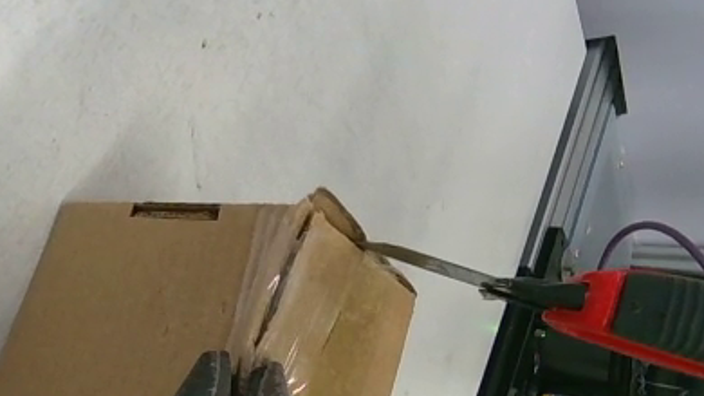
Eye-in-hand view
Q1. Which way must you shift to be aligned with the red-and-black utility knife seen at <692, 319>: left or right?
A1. right

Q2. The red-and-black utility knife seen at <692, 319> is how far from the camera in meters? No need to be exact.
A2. 0.14 metres

